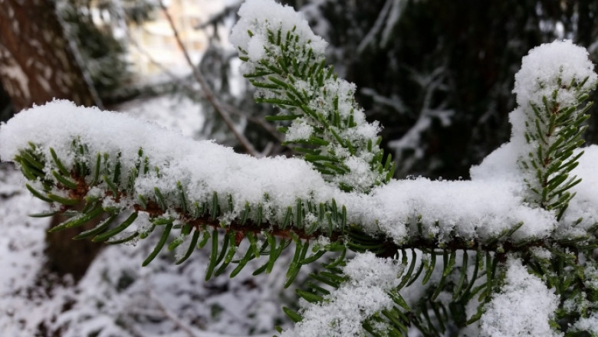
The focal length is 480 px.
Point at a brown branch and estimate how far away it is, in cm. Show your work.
Pixel: (303, 233)
Edge pixels: (65, 207), (567, 245)
Size in pixels = √((567 − 65)² + (245 − 207)²) = 503 px
Actual size ≈ 19.0 cm
Distance from the camera = focal length × actual size ÷ size in pixels = 480 × 19.0 ÷ 503 = 18.1 cm
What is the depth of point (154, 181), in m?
0.162
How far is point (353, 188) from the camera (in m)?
0.192
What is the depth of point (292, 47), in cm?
20.1
